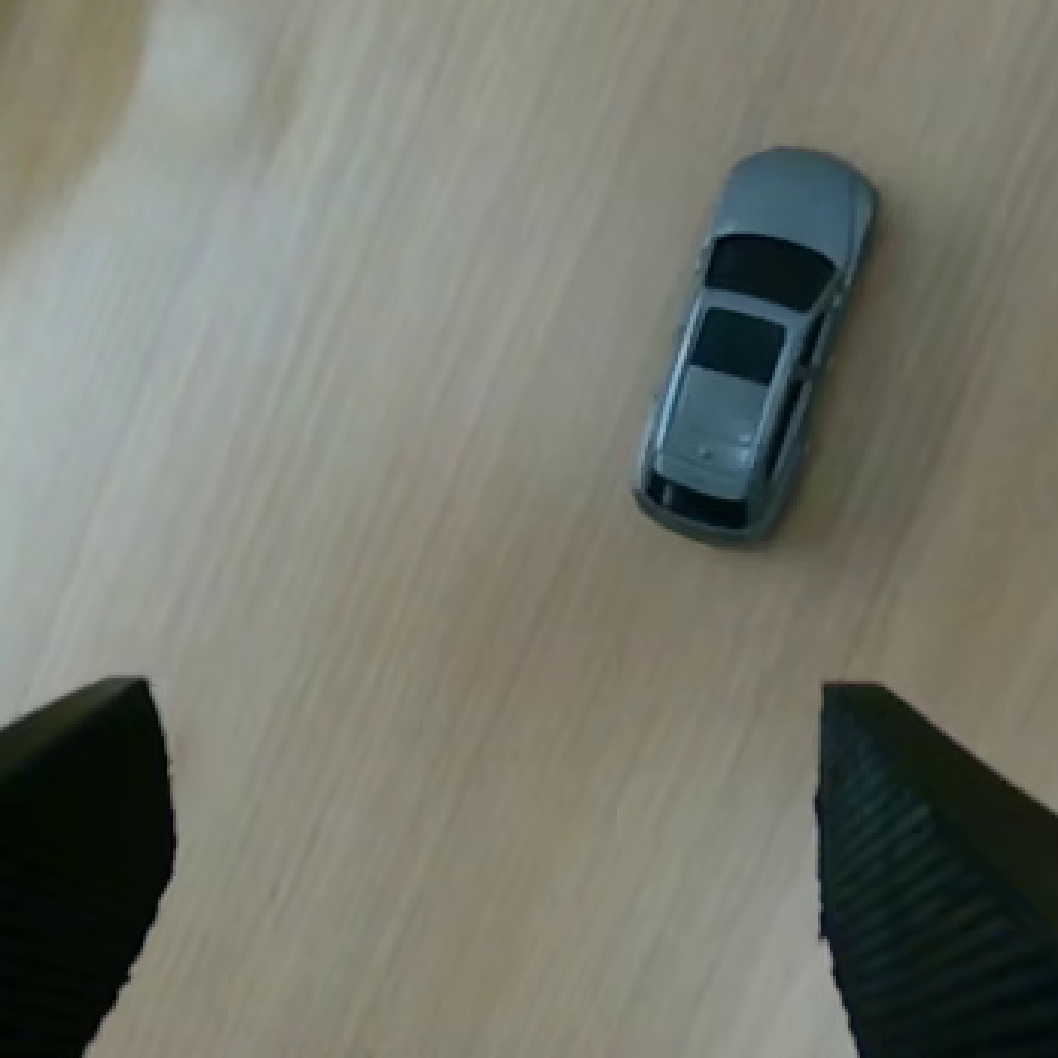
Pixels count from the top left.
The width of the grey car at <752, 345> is 2.3 cm.
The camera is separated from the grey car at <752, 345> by 18.6 cm.
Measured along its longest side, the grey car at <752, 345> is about 6.6 cm.
